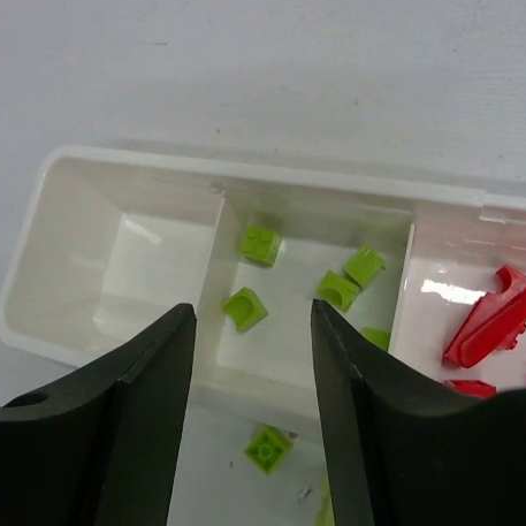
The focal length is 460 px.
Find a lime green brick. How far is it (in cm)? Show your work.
Pixel: (366, 264)
Endpoints: (351, 279), (376, 253)
Size in pixels = sqrt((376 - 351)**2 + (279 - 253)**2) = 36 px
Physical size ~ 1.6 cm
Distance from the camera = focal length * physical size / size in pixels = 460 * 1.6 / 36 = 20.4 cm
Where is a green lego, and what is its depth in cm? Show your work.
Pixel: (269, 446)
Endpoints: (255, 438), (281, 460)
Size in pixels = sqrt((281 - 255)**2 + (460 - 438)**2) = 34 px
Physical size ~ 1.6 cm
Distance from the camera = focal length * physical size / size in pixels = 460 * 1.6 / 34 = 21.6 cm
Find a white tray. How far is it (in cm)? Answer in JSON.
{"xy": [131, 233], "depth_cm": 26.7}
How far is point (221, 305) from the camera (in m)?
0.232
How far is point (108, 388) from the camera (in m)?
0.080
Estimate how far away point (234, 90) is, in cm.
27.4
